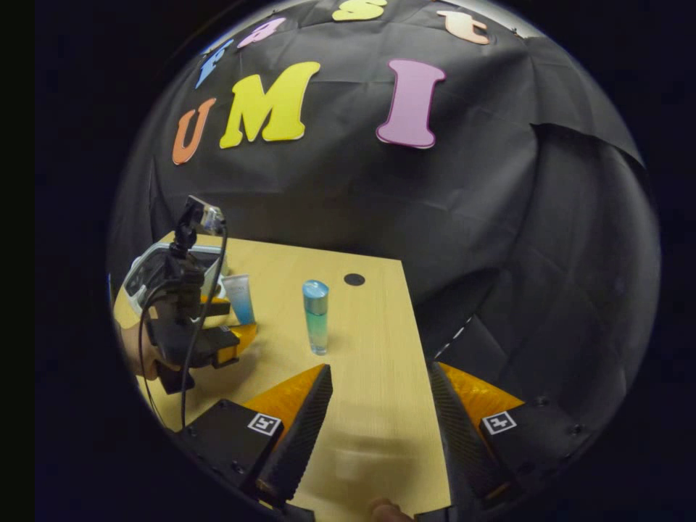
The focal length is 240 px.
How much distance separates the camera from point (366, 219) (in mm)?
738

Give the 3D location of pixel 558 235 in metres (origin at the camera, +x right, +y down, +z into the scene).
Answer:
(0.634, -0.112, 0.516)

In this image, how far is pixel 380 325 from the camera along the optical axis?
1.603ft

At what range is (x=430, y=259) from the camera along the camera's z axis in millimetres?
788

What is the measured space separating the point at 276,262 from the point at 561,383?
0.989 meters

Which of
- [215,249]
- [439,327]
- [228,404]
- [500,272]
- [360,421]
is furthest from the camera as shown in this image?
[439,327]

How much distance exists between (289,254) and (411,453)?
0.688 metres

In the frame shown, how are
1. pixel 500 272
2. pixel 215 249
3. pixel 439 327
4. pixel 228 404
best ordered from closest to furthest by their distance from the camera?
pixel 228 404, pixel 215 249, pixel 500 272, pixel 439 327

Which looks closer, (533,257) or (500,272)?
(533,257)

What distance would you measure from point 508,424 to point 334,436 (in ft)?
0.992

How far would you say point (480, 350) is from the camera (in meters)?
0.798

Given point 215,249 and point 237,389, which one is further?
point 215,249

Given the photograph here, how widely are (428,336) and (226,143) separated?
120.8cm

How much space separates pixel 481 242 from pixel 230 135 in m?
0.970

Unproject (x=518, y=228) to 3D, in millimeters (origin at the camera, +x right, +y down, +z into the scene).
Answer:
(596, -151, 684)

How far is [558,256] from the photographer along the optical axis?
51.5 cm

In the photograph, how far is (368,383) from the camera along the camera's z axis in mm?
349

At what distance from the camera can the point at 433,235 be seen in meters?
0.741

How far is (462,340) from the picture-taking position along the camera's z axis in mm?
913

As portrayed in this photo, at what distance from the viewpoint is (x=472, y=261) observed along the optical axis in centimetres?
77.2

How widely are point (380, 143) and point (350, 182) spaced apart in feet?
0.520

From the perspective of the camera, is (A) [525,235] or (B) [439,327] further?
(B) [439,327]

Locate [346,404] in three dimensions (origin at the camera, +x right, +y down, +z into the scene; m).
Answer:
(-0.010, 0.249, 0.306)
